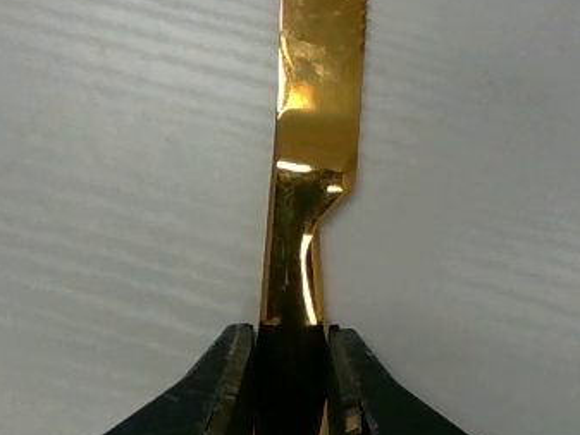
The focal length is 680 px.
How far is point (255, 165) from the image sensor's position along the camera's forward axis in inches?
5.91

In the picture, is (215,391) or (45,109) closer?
(215,391)

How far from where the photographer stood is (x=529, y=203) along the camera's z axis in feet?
0.486

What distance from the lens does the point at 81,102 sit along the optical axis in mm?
151

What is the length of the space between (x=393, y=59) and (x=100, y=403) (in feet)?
0.329

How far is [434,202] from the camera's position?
149 millimetres

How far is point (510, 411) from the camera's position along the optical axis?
0.148 meters

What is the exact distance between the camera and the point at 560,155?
148 millimetres

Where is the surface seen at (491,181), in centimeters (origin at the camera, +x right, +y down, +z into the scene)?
(4.4, -0.8, 14.8)

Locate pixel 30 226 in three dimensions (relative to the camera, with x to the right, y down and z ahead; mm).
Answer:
(-58, 2, 151)

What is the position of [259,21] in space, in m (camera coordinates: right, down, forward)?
(-0.007, -0.043, 0.151)

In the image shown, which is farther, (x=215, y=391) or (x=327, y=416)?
(x=327, y=416)

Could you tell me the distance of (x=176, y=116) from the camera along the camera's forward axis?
0.151 meters

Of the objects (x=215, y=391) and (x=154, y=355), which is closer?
(x=215, y=391)

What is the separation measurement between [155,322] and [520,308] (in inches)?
3.17

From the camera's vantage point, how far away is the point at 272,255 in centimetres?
14.7

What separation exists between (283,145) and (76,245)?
5.1 centimetres

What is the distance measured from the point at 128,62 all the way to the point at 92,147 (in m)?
0.020

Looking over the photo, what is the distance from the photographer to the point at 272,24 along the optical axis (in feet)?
0.494

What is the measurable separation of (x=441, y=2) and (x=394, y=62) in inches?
0.65
